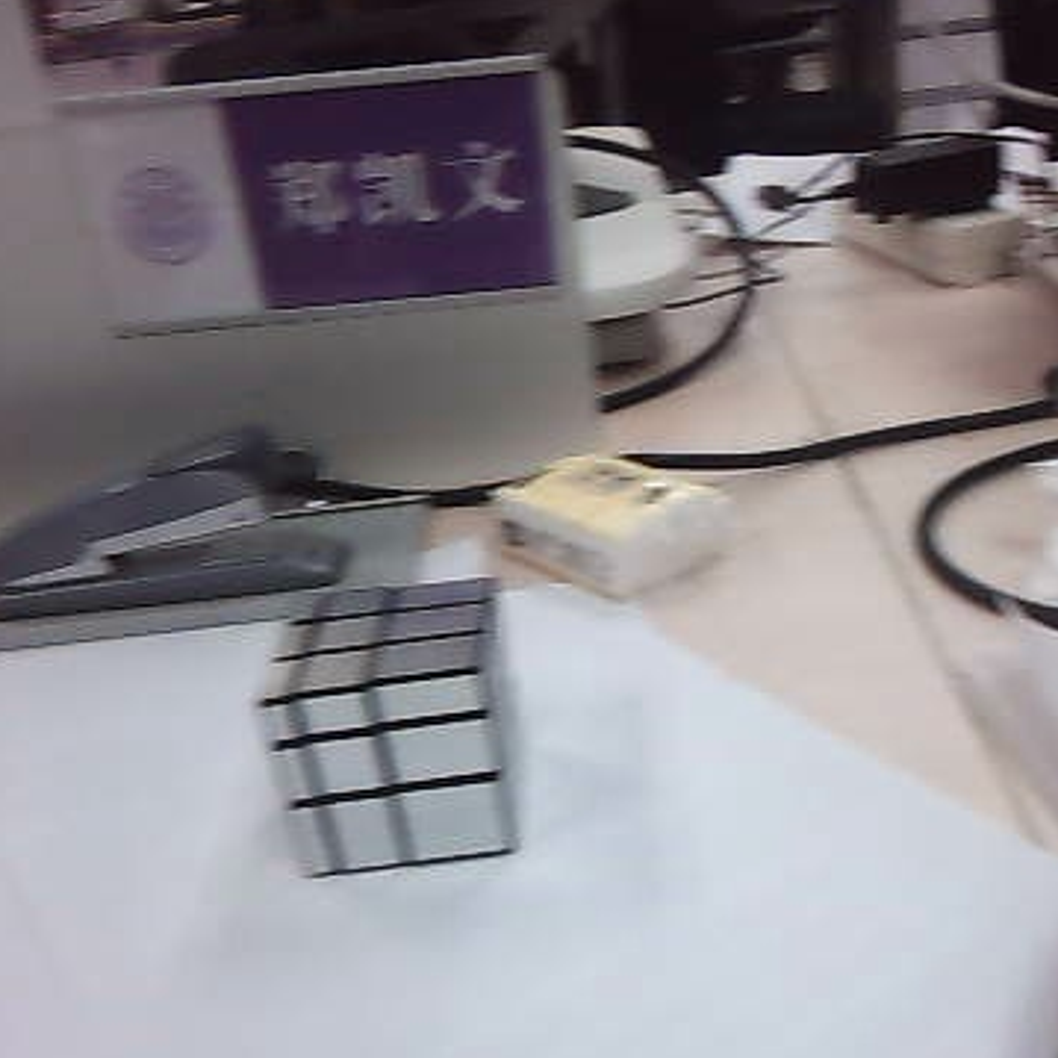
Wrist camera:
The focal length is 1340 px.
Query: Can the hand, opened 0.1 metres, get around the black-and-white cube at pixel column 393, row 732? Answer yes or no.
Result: yes
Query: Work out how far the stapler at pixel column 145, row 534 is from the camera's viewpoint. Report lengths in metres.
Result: Depth: 0.507 metres.
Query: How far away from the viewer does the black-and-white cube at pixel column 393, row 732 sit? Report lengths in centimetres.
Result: Roughly 34.4 centimetres from the viewpoint.
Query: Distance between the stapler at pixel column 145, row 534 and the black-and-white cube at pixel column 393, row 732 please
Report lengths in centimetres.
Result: Approximately 21.7 centimetres.
